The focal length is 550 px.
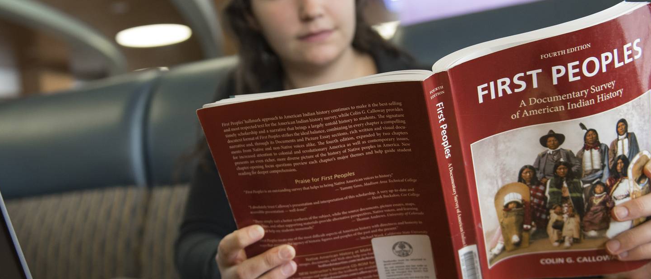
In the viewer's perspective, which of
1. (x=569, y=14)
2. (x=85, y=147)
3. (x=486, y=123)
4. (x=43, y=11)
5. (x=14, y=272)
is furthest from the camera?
(x=43, y=11)

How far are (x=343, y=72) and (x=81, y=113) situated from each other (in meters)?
1.16

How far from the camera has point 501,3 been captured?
7.31 feet

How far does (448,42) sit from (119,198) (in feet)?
3.89

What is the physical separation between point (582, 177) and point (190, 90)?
1.45m

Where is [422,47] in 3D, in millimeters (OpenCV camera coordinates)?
(277, -263, 1575)

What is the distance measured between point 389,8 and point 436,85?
306cm

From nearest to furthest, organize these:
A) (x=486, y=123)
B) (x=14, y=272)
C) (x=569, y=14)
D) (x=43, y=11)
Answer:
1. (x=14, y=272)
2. (x=486, y=123)
3. (x=569, y=14)
4. (x=43, y=11)

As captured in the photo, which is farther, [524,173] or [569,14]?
[569,14]

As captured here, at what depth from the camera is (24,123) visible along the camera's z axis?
6.69ft

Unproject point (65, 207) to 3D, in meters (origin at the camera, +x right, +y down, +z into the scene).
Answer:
(-0.91, 0.24, 1.92)

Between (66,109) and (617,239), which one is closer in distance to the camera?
(617,239)

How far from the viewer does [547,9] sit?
1475 mm

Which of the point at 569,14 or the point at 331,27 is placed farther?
the point at 569,14

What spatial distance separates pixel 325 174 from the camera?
64 centimetres

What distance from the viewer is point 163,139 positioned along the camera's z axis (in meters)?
1.85

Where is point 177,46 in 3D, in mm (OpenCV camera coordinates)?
(-2537, -1602, 9467)

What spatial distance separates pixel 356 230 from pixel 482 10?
1.08 metres

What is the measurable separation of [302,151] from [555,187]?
30 centimetres

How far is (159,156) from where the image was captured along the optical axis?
1.86 metres

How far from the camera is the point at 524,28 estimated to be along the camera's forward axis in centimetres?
147

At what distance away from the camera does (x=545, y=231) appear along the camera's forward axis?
68 centimetres

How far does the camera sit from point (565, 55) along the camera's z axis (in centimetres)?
61
